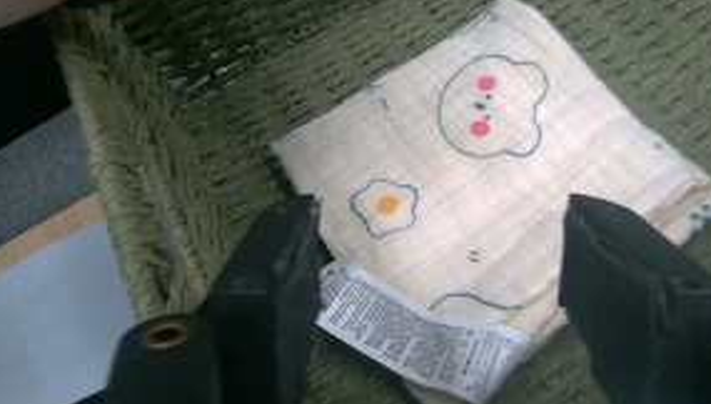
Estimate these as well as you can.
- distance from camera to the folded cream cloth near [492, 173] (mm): 229
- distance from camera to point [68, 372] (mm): 259
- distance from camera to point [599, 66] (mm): 266
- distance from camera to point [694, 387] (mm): 69
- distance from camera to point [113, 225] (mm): 137
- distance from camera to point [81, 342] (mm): 265
